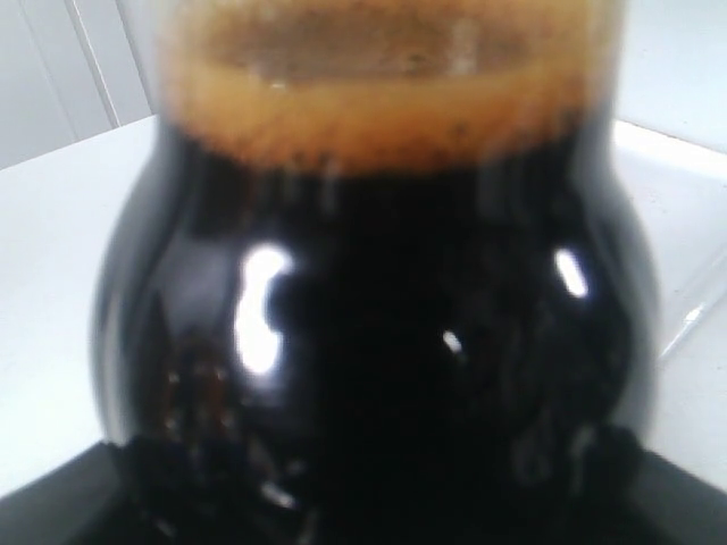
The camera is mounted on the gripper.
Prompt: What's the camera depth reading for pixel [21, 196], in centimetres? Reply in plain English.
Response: About 40 centimeters.

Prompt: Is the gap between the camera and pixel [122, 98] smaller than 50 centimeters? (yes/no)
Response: no

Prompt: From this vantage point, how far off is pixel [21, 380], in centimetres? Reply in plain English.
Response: About 27 centimeters from the camera.

